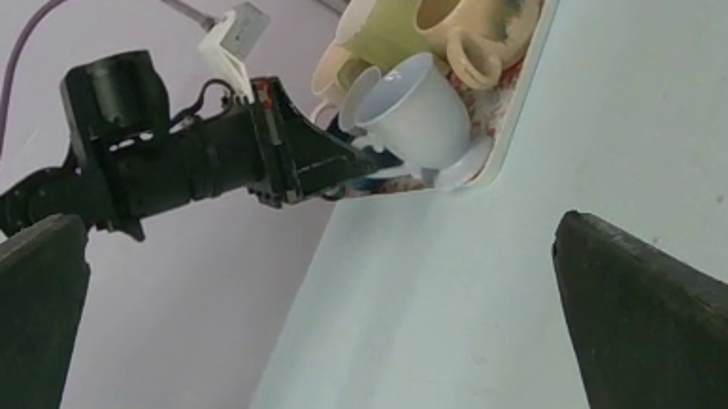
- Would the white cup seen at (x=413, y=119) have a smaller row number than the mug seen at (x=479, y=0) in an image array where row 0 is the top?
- No.
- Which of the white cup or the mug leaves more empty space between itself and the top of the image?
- The white cup.
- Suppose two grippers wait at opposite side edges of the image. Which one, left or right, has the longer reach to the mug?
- Left.
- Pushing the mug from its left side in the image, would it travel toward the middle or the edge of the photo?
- The edge.
